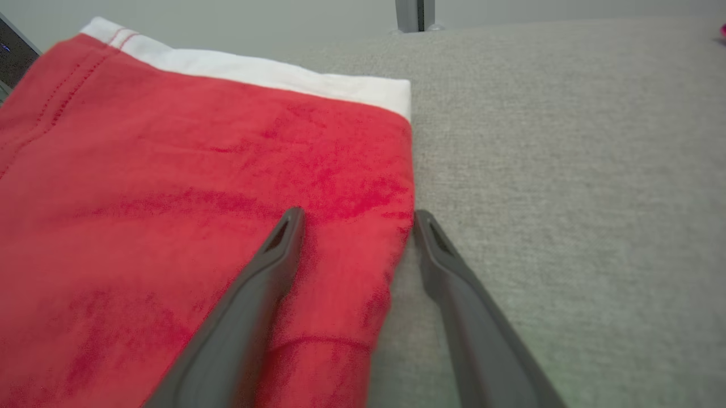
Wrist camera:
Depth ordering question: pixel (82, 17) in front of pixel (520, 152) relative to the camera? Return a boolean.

false

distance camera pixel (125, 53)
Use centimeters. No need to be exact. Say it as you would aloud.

twelve centimetres

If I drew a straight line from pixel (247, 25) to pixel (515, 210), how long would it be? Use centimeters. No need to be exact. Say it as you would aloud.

sixty-one centimetres

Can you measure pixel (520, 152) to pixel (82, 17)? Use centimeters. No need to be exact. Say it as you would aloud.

ninety-one centimetres

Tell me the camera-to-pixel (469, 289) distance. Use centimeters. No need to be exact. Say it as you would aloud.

seven centimetres

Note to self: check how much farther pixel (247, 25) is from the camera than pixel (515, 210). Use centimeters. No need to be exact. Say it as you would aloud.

forty-two centimetres

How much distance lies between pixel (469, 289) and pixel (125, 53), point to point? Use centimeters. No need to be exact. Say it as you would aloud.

seventeen centimetres

